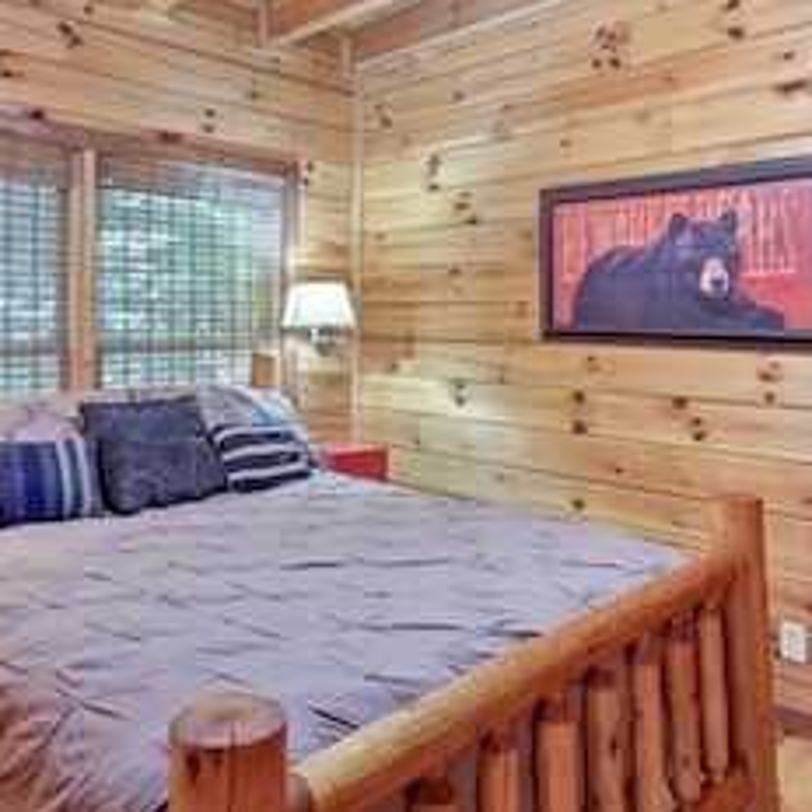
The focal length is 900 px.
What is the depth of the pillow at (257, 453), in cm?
308.9
